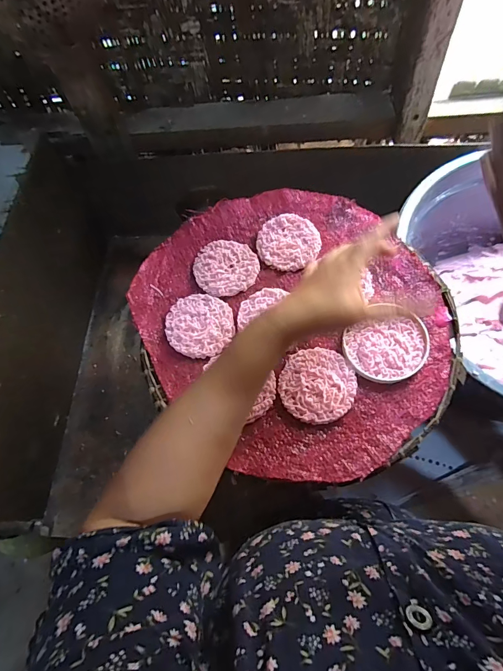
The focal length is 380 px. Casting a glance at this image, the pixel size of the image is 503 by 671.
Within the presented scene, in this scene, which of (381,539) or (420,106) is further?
(420,106)

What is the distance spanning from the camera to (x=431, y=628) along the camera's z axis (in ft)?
0.694

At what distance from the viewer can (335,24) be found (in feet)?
1.949

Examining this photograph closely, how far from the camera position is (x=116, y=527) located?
245 millimetres

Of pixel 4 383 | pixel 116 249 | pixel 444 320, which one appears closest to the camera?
pixel 444 320

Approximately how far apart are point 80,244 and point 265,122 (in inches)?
15.32

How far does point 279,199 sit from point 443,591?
1.409 ft

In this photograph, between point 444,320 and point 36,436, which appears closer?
point 444,320

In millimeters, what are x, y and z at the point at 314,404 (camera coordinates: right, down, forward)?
(63, 69, 378)

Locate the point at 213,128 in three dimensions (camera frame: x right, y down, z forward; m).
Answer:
(-0.065, -0.353, 0.640)

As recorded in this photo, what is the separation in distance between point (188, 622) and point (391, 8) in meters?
0.778

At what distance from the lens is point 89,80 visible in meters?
0.547

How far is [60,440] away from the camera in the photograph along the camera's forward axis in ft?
1.951

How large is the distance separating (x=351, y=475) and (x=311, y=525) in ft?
0.222

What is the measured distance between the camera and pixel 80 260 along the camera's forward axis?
675mm

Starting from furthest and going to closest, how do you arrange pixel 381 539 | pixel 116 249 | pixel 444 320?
1. pixel 116 249
2. pixel 444 320
3. pixel 381 539

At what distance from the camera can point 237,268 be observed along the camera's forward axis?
0.459m

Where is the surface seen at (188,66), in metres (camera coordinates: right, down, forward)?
(-0.111, -0.478, 0.667)

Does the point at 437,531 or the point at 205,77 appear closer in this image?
the point at 437,531

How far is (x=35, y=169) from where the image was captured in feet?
1.775

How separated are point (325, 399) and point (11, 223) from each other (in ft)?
1.513

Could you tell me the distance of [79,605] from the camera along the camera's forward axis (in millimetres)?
203

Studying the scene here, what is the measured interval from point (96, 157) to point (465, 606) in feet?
2.406
